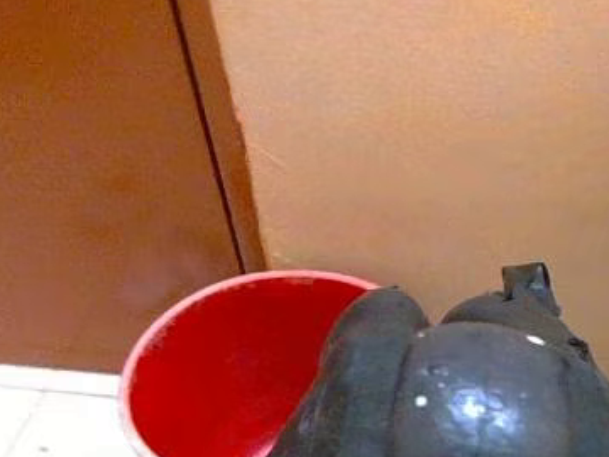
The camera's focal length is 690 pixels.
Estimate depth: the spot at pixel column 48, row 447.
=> 0.918 m.
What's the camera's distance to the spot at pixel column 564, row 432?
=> 0.057 m.
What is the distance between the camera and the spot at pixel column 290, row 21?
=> 0.594 m.
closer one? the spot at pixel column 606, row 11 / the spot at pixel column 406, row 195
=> The spot at pixel column 606, row 11.
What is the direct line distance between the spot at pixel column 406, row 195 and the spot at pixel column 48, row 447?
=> 0.582 m.
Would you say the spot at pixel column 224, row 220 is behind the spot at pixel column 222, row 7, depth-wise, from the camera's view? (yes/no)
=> Yes.
